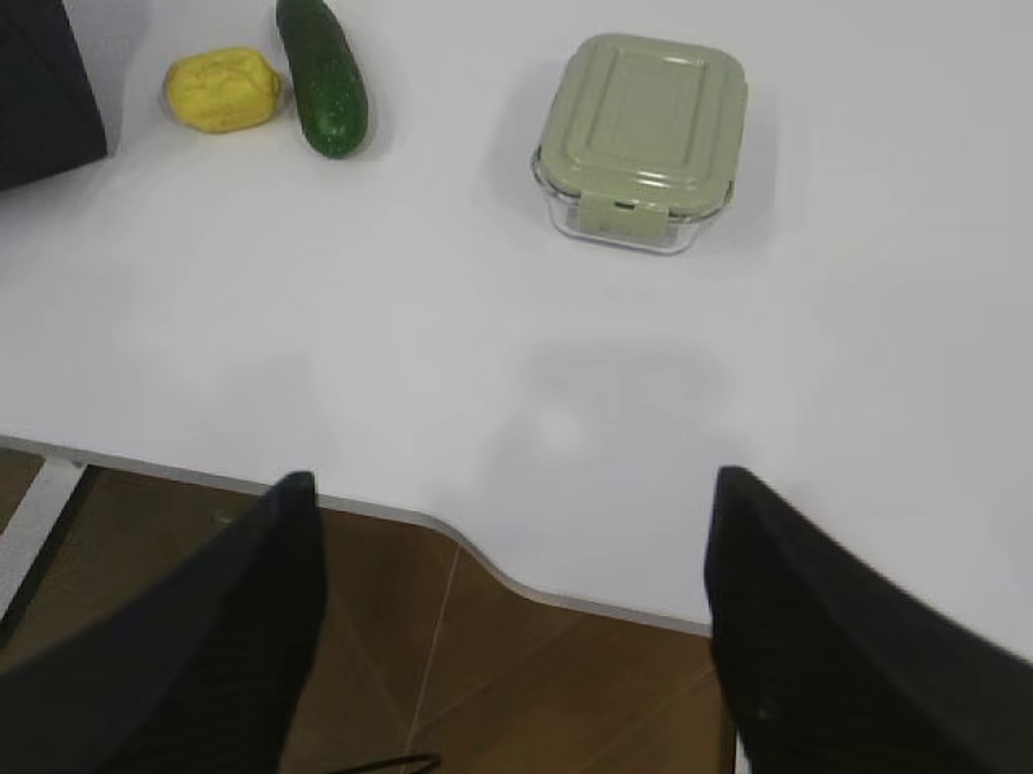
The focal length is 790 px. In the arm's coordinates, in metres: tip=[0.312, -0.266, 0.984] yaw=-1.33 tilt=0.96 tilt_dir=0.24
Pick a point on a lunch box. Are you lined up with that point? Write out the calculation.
Lunch box: pixel (644, 136)
Where the gripper would land if lowered straight down: (497, 713)
Error right in the picture ≈ 0.078 m
Error up in the picture ≈ 0.276 m
Picture right, in the arm's axes = (cos(yaw), sin(yaw)) = (cos(-1.33), sin(-1.33)) = (0.238, -0.971)
Picture up, in the arm's axes = (-sin(yaw), cos(yaw)) = (0.971, 0.238)
Move = error right × picture right + error up × picture up = 0.078 × (0.238, -0.971) + 0.276 × (0.971, 0.238) = (0.287, -0.010) m
Target = tip + move = (0.312, -0.266) + (0.287, -0.010) = (0.599, -0.276) m
Distance to move = √(0.287² + (-0.010)²) = 0.287 m
Lined up (within 0.02 m)? 0.287 ≥ 0.02, so no
